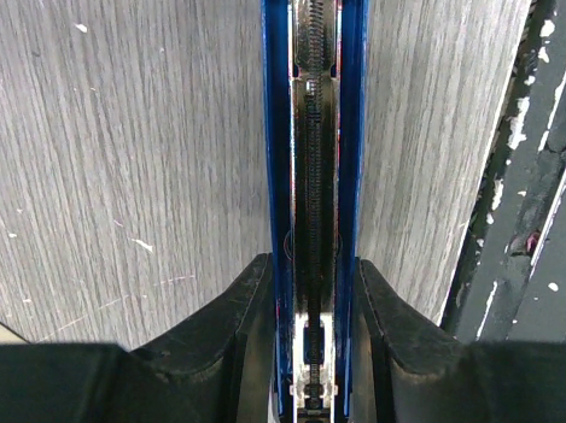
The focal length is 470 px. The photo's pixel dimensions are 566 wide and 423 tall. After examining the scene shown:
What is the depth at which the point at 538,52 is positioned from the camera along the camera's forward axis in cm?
12.2

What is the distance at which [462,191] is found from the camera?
14.6 cm

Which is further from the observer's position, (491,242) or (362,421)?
(491,242)

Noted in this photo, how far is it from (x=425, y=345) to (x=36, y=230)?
168mm

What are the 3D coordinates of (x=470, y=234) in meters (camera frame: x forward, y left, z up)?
(0.153, -0.062, -0.008)

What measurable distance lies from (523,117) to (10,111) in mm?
168

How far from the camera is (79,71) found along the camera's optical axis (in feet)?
0.51

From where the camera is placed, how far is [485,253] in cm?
15.5

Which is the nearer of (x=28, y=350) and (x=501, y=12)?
(x=28, y=350)

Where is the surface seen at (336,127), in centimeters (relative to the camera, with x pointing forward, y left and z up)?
(11.3, -1.3, 2.0)

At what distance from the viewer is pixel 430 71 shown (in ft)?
0.43

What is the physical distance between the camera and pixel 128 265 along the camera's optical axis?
0.19 metres

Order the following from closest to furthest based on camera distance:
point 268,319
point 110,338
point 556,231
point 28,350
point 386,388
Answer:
point 28,350, point 386,388, point 268,319, point 556,231, point 110,338

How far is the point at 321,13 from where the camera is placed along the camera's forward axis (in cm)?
10.4

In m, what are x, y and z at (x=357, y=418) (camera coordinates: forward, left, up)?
(0.105, -0.017, -0.046)

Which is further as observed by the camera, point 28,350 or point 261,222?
point 261,222

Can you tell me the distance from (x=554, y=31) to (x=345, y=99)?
2.38 inches

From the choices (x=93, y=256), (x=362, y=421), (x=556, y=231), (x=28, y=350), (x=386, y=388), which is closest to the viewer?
(x=28, y=350)

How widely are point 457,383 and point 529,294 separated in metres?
0.14

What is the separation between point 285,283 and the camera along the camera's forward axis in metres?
0.13

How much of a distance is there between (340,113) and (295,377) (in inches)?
3.10

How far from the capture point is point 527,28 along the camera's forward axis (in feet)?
0.40

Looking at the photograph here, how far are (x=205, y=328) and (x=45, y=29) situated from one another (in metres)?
0.12
